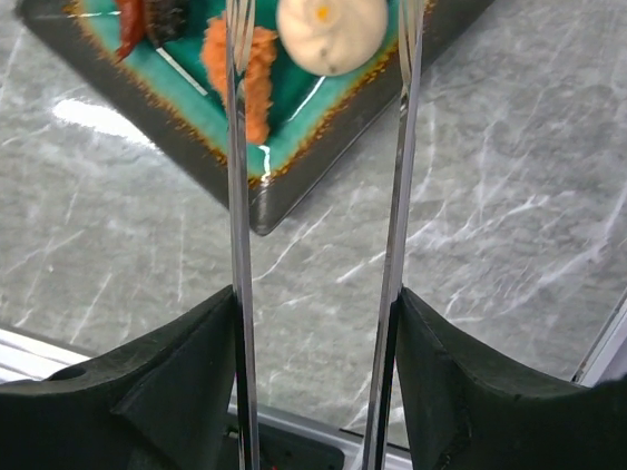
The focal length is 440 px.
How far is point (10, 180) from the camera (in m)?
0.334
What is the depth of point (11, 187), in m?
0.336
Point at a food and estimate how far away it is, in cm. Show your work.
Position in the image: (332, 17)
Edges: (277, 25), (387, 25)
Size in the image = 387 − 277 = 110 px
True size ≈ 5.8 cm
Depth = focal length × true size / size in the image = 440 × 5.8 / 110 = 23.2 cm
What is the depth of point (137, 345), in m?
0.092
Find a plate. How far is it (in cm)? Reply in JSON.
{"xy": [159, 89], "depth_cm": 27.4}
